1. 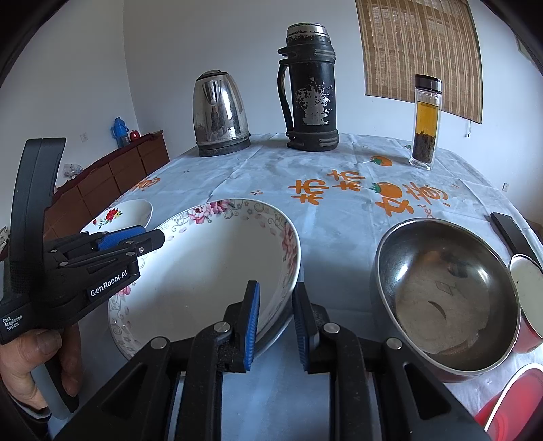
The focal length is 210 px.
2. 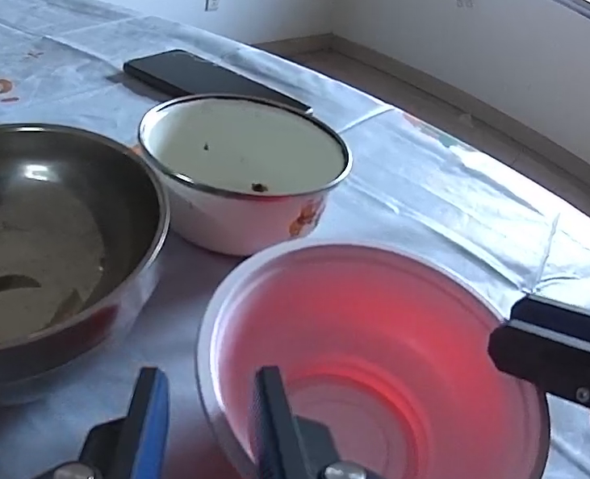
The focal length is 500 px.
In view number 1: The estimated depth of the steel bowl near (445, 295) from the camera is 11.4 cm.
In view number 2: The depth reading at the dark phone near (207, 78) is 40.5 cm.
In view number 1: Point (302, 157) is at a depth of 42.9 cm.
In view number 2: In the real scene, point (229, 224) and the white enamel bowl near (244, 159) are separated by 9.0 cm, point to point.
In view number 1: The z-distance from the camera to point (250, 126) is 172.9 cm.
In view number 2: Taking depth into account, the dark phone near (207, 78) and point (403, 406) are 32.5 cm apart.
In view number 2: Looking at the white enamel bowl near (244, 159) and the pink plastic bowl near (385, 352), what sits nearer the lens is the pink plastic bowl.
